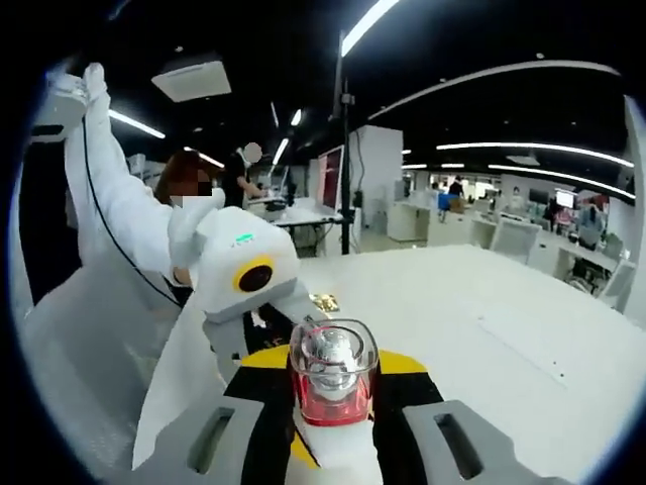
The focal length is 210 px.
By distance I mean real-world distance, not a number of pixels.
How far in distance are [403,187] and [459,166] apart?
7.226 ft

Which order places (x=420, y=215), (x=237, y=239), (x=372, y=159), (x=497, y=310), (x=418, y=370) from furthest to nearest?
(x=372, y=159), (x=420, y=215), (x=497, y=310), (x=237, y=239), (x=418, y=370)

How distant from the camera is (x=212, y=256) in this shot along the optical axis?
0.329 feet

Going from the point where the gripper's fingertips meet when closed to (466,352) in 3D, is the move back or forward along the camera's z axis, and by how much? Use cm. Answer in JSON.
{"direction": "forward", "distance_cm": 14.7}

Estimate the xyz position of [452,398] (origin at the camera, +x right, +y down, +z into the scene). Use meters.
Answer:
(0.150, 0.187, 0.195)

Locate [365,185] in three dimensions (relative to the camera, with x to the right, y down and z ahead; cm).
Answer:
(64.3, -144.9, 441.8)

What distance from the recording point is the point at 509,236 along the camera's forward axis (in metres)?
1.27

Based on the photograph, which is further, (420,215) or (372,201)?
(372,201)

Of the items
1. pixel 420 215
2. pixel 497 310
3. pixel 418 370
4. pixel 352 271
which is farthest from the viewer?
pixel 420 215

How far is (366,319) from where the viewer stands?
38.5cm

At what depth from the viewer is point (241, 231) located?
112 millimetres

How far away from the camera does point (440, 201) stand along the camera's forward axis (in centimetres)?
277.4

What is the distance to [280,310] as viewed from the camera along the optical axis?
158 millimetres

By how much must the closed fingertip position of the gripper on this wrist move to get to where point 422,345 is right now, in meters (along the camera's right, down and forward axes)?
(0.131, 0.097, 0.180)

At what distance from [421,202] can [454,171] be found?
2600mm

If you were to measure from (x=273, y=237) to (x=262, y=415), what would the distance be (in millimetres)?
93

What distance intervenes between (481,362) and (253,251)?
35.3 centimetres

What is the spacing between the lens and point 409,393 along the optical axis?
0.210ft

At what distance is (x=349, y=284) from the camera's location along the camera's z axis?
0.53 m

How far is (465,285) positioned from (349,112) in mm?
788

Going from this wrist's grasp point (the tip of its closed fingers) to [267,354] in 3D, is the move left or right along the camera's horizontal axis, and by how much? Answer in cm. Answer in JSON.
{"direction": "left", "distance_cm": 4.5}

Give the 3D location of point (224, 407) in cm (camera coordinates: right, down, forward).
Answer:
(-3.6, 5.0, 4.8)

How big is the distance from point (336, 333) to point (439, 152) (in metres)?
6.00

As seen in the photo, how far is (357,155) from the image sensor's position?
432.2 centimetres

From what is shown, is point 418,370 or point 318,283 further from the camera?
point 318,283

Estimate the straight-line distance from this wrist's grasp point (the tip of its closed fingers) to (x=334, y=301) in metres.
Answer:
0.32

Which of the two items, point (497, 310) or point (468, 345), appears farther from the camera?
point (497, 310)
